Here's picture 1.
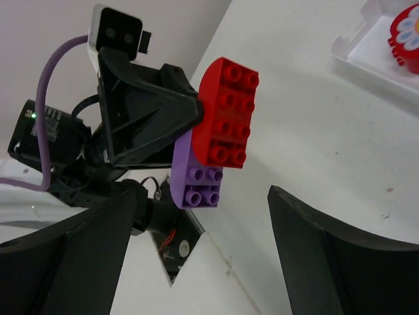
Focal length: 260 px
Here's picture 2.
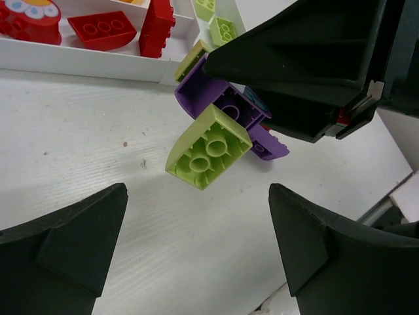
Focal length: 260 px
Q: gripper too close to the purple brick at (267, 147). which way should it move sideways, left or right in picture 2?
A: left
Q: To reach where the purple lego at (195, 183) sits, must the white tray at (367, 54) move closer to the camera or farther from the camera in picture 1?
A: closer
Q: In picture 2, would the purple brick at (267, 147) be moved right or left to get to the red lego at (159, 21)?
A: left
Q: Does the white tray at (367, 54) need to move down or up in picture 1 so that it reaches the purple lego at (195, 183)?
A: down
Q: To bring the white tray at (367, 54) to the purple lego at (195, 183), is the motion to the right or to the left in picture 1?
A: left
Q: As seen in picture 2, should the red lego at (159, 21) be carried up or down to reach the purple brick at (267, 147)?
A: down
